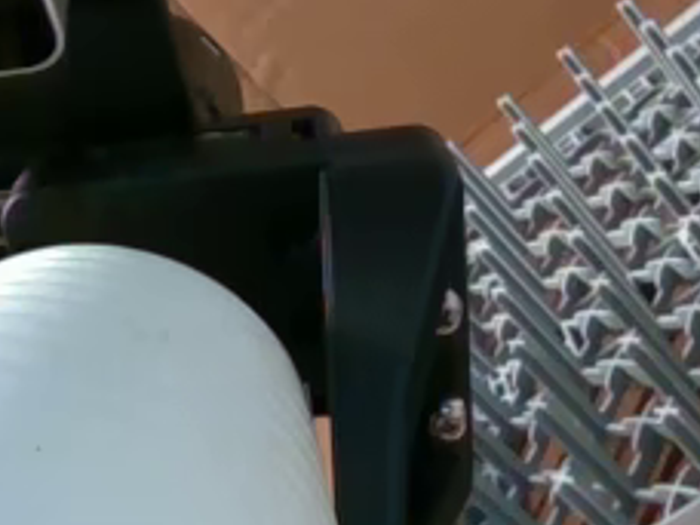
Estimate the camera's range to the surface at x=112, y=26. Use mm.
About 153 mm from the camera.
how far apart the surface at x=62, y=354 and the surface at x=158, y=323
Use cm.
I'd say 2.0 cm.
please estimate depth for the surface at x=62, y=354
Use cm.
8.9 cm from the camera.
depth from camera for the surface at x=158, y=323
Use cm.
Estimated at 10.8 cm.
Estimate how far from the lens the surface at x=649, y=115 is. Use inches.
Depth: 27.9 in.
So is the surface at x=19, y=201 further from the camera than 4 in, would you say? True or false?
True
